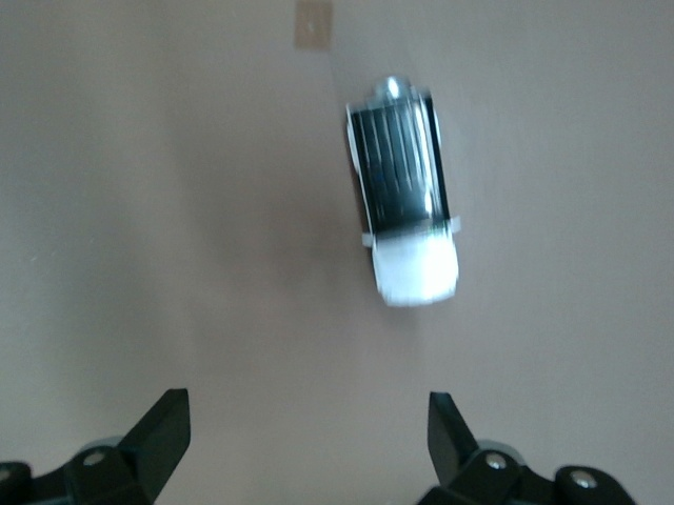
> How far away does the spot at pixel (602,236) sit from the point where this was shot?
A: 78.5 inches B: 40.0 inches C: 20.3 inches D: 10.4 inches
D
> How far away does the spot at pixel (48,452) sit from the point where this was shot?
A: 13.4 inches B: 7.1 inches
A
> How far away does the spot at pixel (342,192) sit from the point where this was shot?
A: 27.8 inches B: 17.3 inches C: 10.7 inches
C
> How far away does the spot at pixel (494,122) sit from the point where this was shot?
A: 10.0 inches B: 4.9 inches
A
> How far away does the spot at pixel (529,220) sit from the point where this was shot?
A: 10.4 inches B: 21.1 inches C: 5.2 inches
A
